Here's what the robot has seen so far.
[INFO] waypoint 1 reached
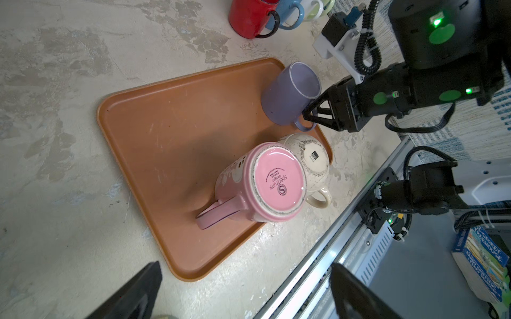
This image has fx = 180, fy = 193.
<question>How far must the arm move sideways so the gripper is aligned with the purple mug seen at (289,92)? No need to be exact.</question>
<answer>8 cm right</answer>
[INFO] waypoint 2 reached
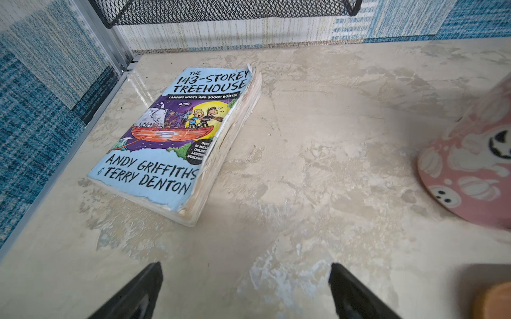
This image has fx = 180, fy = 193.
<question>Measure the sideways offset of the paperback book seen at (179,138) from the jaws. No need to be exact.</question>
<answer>7 cm left</answer>
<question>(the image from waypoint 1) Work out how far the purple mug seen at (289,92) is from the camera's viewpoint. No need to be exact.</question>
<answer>31 cm</answer>
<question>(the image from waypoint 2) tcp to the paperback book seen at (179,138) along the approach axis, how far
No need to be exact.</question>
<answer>12 cm</answer>
